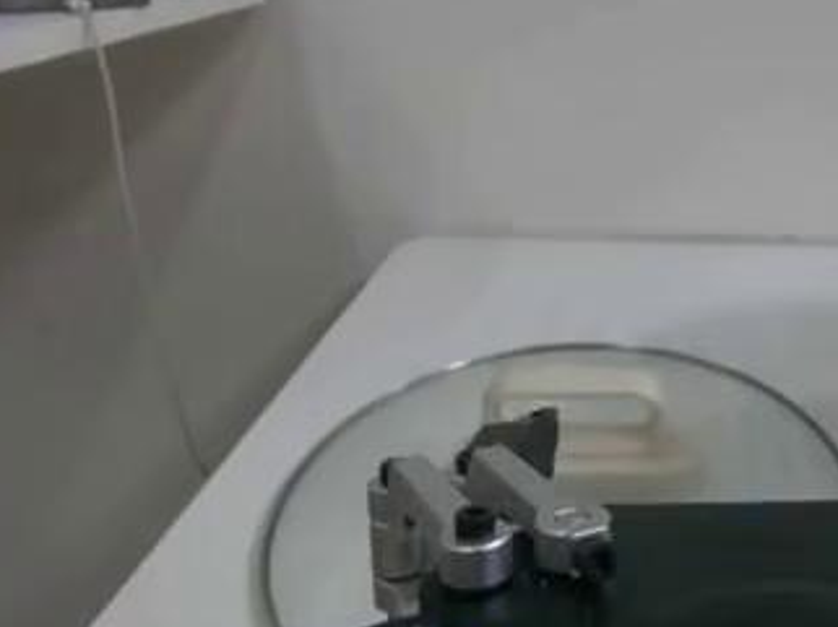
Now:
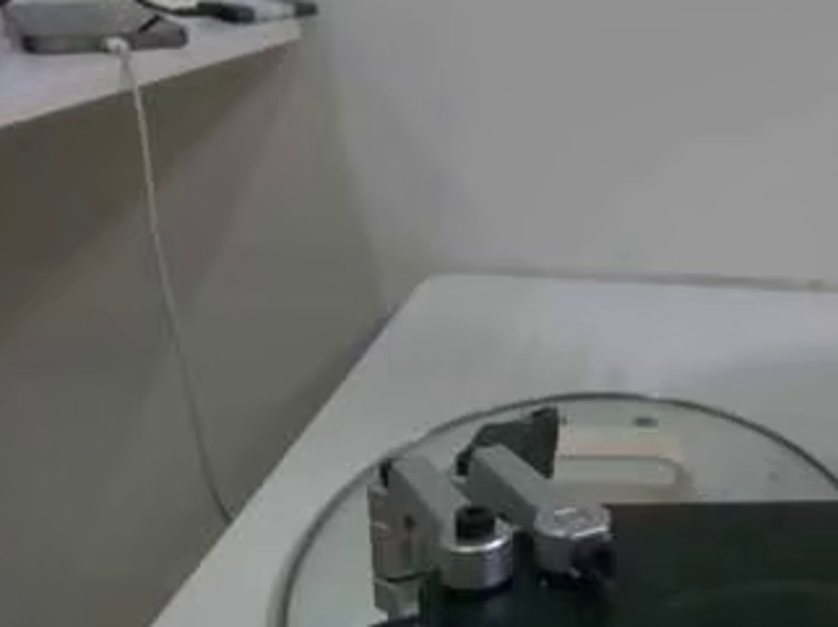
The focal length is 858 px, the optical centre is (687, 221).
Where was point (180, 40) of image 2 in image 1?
[144, 1]
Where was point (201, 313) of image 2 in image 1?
[176, 283]
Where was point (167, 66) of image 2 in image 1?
[131, 26]
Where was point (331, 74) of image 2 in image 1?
[299, 37]
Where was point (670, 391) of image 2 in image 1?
[647, 341]
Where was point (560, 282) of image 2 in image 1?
[536, 241]
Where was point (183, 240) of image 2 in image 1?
[155, 210]
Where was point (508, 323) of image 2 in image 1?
[485, 282]
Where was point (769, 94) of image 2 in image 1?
[739, 49]
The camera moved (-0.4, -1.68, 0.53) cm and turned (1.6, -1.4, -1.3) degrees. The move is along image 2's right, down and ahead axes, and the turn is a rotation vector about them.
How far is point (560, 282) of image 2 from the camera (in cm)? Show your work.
Match in image 1: (536, 241)
Lens distortion: small
Corrected for the turn = (536, 241) rotated by (-1.6, 1.4, 1.3) degrees = (557, 262)
Parallax in y = 262 - 282 = -20 px
Pixels from centre = 262 - 221 = 41 px
Depth = (focal length * move down - pixels from centre * move ahead) / parallax = (858 * (-1.68) - 41 * 0.53) / (-20) = (-1441.44 - 21.73) / (-20) = -1463.17 / (-20) = 73.2 cm
